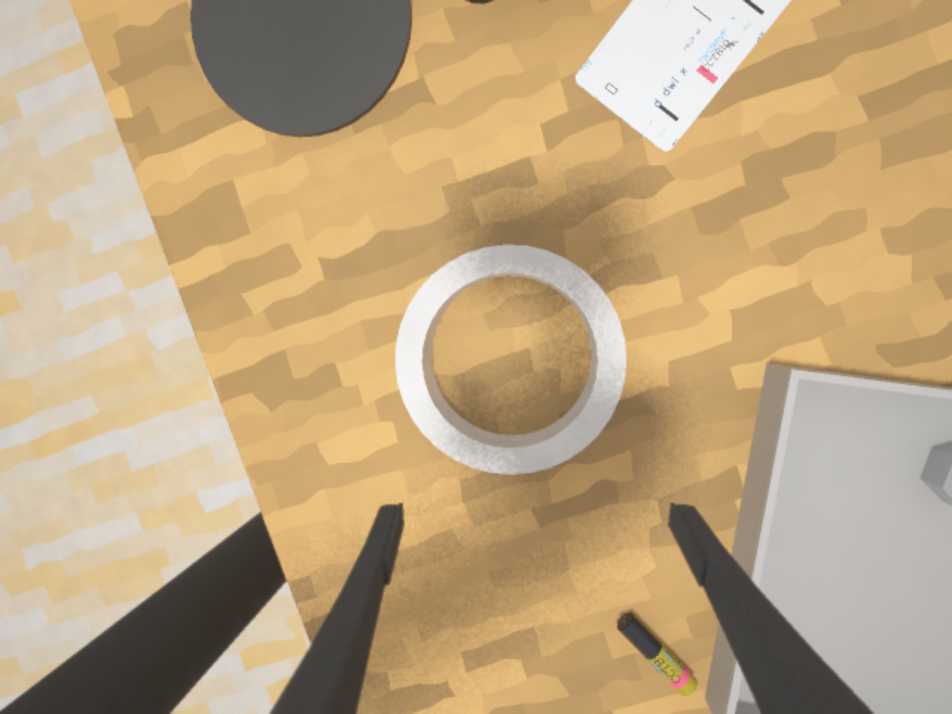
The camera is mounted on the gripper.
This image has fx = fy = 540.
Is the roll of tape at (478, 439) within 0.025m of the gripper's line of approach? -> no
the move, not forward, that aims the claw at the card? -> right by 0.069m; up by 0.122m
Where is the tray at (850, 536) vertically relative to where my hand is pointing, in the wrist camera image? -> down by 0.082m
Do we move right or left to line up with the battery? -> right
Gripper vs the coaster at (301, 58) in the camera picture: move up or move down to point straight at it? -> up
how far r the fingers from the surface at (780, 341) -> 0.179m
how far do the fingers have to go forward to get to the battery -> 0.092m
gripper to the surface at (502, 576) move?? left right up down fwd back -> left by 0.004m; down by 0.114m; forward by 0.113m
